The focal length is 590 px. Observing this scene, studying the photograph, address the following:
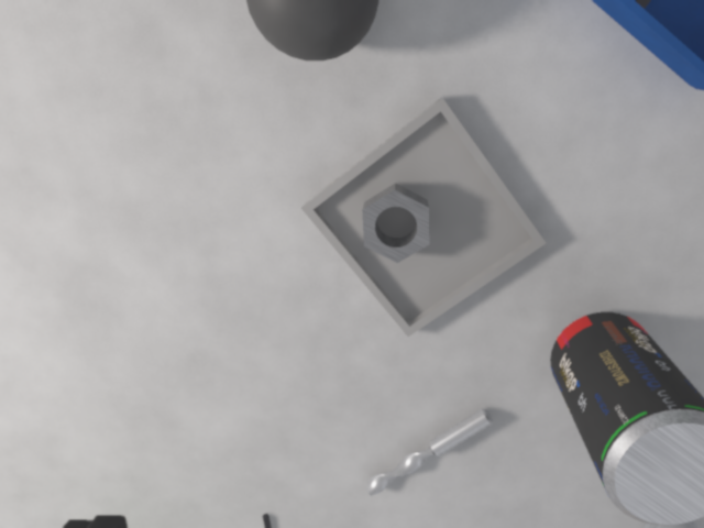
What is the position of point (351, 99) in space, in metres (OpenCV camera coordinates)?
(0.000, -0.096, 0.346)

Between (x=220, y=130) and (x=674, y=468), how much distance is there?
0.30 meters

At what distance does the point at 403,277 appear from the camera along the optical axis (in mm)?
376

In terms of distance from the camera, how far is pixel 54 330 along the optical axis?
16.31 inches

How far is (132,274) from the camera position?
15.58 inches

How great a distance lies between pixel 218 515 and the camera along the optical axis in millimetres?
455

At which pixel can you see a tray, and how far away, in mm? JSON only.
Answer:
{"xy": [460, 219], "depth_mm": 360}

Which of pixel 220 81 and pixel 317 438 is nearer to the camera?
pixel 220 81

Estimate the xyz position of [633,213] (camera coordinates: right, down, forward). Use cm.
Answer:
(17.2, -3.1, 35.2)

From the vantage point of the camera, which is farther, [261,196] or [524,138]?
[261,196]

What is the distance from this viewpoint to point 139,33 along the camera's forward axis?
34.6 centimetres

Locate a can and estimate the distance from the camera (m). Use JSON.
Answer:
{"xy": [644, 421], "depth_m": 0.266}

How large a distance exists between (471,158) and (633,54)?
0.349 ft

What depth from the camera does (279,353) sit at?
0.41 m

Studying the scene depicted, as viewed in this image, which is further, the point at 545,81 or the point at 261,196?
the point at 261,196

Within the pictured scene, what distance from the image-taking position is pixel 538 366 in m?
0.39

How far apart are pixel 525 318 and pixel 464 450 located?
0.11m

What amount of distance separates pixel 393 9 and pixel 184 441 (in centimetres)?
32.2

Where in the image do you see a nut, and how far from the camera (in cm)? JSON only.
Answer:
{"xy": [391, 243], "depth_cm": 35.5}

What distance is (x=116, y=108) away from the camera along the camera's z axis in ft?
1.19
